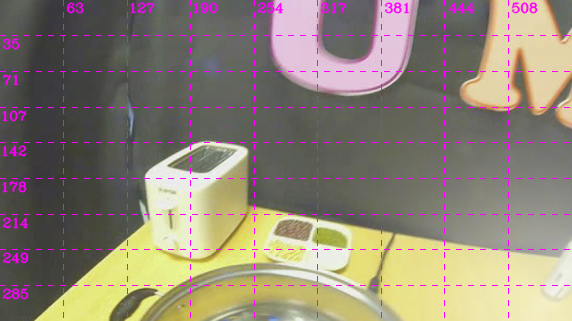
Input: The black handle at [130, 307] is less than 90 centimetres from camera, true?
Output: yep
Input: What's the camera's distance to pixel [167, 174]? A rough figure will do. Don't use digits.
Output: fifty-three centimetres
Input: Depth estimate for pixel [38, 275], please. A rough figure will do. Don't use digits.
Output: fifty-six centimetres
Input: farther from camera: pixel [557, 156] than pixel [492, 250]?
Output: nope
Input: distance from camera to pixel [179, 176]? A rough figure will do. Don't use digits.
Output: fifty-two centimetres
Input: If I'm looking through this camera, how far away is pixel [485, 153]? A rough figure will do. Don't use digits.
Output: fifty-five centimetres
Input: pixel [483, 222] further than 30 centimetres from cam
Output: yep
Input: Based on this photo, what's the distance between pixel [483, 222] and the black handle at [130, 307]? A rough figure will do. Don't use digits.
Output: sixty-eight centimetres
